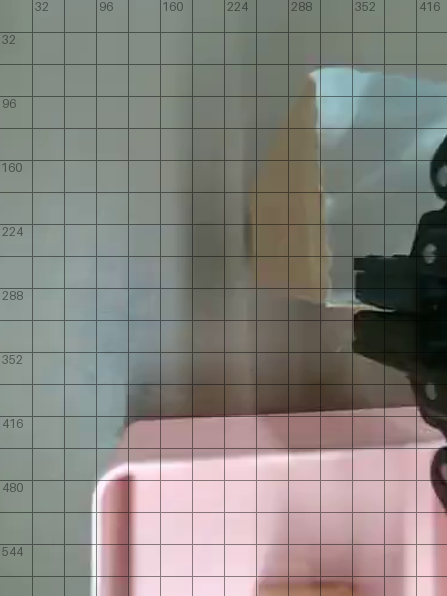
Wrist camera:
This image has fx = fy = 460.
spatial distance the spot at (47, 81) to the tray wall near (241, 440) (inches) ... 9.7
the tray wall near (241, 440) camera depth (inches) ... 9.4
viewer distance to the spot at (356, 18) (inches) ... 12.6
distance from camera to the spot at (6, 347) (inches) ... 11.1
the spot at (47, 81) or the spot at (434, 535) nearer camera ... spot at (47, 81)
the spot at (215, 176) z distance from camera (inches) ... 12.0
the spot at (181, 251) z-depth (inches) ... 11.8
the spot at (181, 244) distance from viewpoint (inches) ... 11.8
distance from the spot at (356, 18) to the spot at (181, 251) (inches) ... 8.5
